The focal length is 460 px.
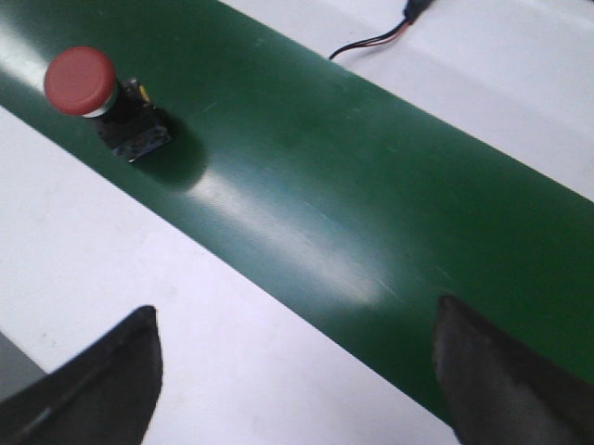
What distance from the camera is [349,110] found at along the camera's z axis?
0.289 m

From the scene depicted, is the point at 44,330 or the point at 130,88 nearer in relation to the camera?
the point at 130,88

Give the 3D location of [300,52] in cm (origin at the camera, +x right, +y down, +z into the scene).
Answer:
(0.4, -10.5, 30.2)

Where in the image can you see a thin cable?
(371, 41)

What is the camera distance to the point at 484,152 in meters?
0.271

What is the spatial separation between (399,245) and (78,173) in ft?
0.891

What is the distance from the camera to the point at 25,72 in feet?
1.076

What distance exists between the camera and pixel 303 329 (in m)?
0.332

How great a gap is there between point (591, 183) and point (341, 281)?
202mm

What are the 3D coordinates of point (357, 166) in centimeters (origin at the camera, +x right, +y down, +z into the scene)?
(3.9, -2.8, 28.0)

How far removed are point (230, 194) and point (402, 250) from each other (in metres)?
0.111

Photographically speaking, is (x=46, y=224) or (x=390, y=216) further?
(x=46, y=224)

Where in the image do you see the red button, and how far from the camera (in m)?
(82, 81), 0.206 m

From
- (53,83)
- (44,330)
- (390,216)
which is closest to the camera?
(53,83)

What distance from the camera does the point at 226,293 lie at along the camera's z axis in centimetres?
34.5

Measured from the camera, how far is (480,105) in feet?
1.147

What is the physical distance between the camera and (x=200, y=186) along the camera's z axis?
291 mm

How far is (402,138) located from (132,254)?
0.224m

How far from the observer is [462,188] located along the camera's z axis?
10.60 inches
